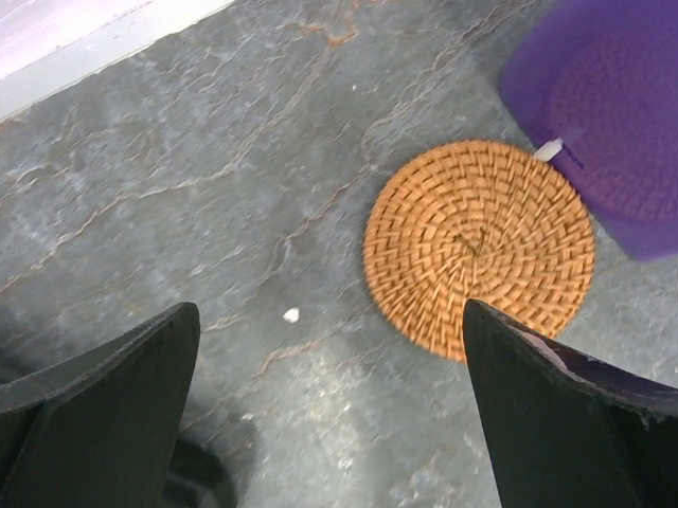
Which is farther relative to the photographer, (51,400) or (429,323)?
(429,323)

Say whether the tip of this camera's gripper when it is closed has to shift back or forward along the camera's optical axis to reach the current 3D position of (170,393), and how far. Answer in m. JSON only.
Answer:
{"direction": "back", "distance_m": 0.029}

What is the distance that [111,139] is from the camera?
0.743 ft

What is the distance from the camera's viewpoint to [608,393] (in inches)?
3.06

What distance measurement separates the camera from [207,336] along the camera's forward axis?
0.730ft

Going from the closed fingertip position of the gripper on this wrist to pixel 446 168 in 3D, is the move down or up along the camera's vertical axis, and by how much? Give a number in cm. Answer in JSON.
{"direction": "up", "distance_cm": 5.7}

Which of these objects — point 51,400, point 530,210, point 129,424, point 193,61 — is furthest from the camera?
point 193,61

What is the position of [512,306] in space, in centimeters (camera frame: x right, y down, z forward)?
(7.5, 2.3, 19.9)

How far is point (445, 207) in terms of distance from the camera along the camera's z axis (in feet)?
0.662

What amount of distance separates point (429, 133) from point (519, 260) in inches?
2.71

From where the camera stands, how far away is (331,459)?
0.217 m

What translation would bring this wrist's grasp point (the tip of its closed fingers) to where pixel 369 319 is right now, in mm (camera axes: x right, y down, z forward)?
(17, 11, 64)

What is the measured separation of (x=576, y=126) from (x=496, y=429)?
113 millimetres

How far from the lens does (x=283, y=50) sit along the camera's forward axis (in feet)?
0.705

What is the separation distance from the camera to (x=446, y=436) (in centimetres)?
21.0

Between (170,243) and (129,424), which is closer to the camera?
(129,424)

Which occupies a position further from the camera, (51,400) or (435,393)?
(435,393)

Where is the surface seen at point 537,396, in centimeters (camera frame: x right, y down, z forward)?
(4.2, 3.0, 9.6)

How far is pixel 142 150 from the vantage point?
0.737ft

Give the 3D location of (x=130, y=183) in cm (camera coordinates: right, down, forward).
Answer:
(-10.4, -3.5, 22.6)

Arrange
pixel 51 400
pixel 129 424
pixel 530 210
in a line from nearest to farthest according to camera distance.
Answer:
pixel 51 400 → pixel 129 424 → pixel 530 210

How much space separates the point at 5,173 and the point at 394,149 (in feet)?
0.657

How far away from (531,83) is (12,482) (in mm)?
191

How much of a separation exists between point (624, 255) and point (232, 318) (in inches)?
7.06

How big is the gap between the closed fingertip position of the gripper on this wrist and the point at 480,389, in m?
0.052

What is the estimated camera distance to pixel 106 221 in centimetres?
22.8
